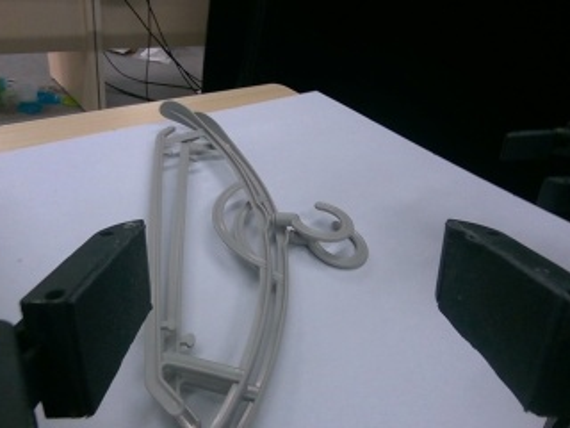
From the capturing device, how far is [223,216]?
0.380 m

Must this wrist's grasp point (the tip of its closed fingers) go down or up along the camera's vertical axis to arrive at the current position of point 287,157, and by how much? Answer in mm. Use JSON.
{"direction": "up", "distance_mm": 79}

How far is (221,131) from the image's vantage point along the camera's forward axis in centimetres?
47.3

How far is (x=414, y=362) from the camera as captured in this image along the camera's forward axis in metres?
0.297

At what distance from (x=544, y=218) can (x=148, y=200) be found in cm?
49.6

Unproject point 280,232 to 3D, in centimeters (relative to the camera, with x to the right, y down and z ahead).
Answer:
(-0.5, 1.8, 36.7)

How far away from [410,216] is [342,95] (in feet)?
3.132

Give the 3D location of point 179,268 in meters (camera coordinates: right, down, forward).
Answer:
(-0.088, 0.045, 0.313)

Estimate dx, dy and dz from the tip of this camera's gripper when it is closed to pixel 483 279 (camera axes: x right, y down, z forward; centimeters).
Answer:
(3.9, 0.8, -2.7)

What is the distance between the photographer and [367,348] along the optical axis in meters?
0.297

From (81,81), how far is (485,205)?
1776mm

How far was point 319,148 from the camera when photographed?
54.4cm

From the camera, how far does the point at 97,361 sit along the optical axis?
7.0 centimetres

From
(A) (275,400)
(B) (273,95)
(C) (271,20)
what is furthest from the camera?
(C) (271,20)

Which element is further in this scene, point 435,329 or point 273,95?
point 273,95

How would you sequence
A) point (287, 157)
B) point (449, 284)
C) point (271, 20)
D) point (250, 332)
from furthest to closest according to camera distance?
1. point (271, 20)
2. point (287, 157)
3. point (250, 332)
4. point (449, 284)

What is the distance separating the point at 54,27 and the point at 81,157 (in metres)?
1.387

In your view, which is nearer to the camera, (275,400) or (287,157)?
(275,400)

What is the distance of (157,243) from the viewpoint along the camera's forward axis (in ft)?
1.076

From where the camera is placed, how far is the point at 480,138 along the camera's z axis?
1.043 m

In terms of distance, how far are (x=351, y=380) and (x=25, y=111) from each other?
1932mm

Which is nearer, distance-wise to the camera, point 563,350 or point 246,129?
point 563,350

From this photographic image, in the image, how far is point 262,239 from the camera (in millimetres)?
359

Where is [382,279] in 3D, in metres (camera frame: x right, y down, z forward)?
(0.089, 0.060, 0.362)

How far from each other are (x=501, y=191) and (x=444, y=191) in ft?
0.324

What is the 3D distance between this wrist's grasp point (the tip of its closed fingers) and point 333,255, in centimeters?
25.7

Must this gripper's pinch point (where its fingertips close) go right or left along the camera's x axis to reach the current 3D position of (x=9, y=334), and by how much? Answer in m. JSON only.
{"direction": "left", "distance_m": 0.048}
